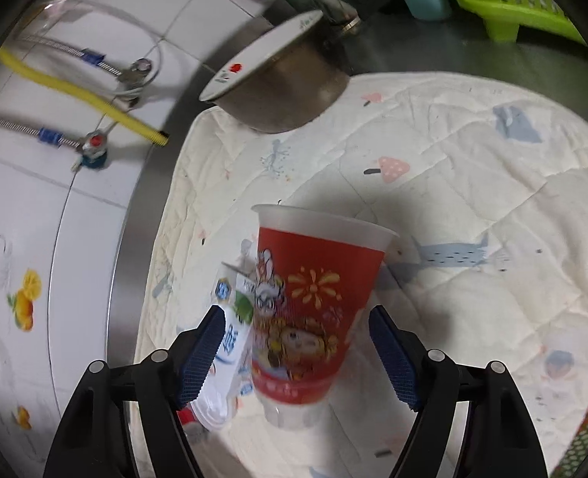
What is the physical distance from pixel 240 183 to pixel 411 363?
29.1cm

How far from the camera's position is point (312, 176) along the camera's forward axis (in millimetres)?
226

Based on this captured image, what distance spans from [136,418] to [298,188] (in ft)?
1.442

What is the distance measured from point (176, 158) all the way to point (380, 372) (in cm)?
38.9

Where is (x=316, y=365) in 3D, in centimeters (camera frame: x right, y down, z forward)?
(1.2, 7.0, 11.7)

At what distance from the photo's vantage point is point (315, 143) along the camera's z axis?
238mm

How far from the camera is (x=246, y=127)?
0.344 m

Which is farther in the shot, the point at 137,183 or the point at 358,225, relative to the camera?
the point at 137,183

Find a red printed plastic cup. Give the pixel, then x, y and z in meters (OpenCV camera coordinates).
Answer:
(314, 305), at (0.010, 0.033, 0.113)

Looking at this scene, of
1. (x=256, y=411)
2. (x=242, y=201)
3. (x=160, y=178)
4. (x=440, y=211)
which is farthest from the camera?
(x=160, y=178)

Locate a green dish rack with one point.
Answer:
(518,12)

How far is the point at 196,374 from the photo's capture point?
0.074 m

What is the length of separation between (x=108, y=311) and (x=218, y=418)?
0.222 meters

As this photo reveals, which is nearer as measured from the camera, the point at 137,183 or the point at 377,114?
the point at 377,114

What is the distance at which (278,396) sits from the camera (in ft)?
0.400

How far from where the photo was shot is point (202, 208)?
1.137 feet

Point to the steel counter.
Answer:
(449, 43)

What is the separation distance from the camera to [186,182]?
0.340m

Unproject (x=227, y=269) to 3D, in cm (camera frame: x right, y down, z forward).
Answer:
(-5.7, 2.6, 19.9)

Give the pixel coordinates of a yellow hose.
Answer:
[83,97]

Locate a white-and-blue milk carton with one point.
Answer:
[230,343]

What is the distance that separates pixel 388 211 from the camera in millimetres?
167
